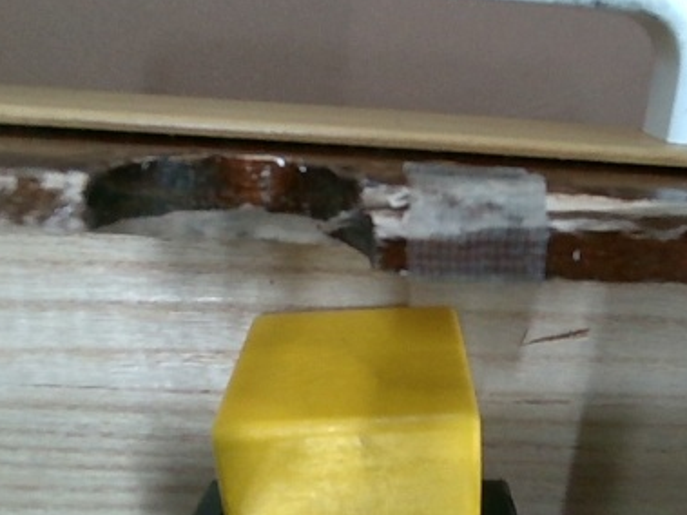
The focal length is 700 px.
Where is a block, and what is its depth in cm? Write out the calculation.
Position in the image: (348, 457)
Edge pixels: (216, 474), (481, 458)
Size in the image = √((481 - 216)² + (474 - 458)²) = 265 px
True size ≈ 4.9 cm
Depth = focal length × true size / size in the image = 700 × 4.9 / 265 = 12.9 cm
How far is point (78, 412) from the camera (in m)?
0.180
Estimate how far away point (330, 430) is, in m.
0.126
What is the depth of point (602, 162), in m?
0.127
